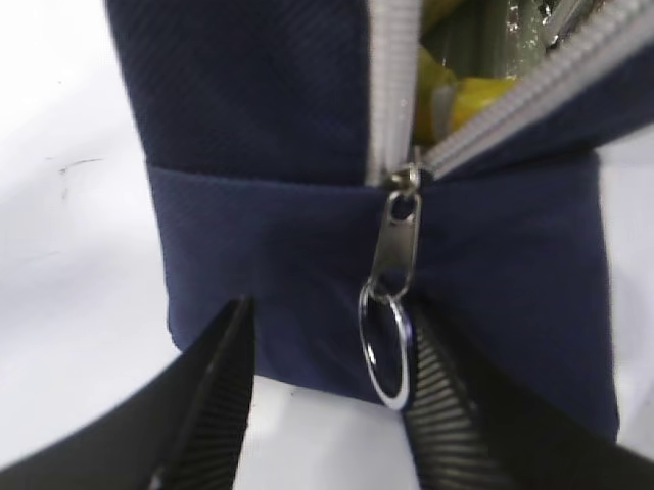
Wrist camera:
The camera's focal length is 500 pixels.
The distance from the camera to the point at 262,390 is 0.173 metres.
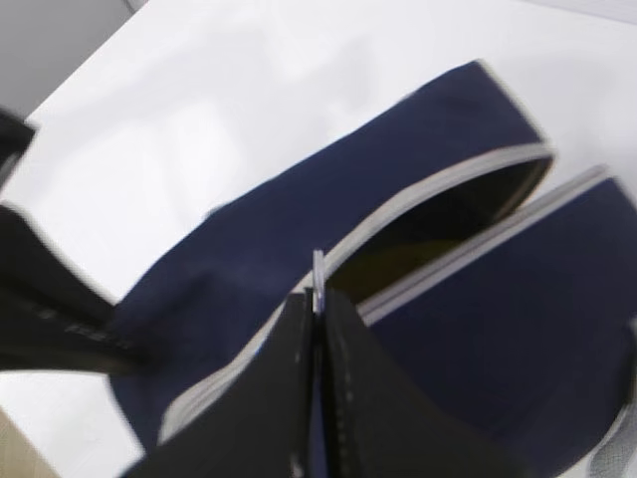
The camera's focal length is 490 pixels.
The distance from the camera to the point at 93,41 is 0.690 metres.
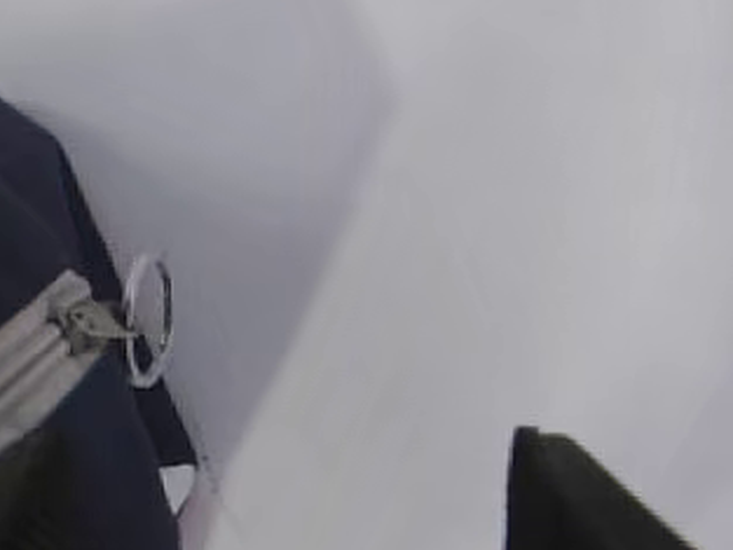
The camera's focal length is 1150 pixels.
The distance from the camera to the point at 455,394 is 0.344 metres.
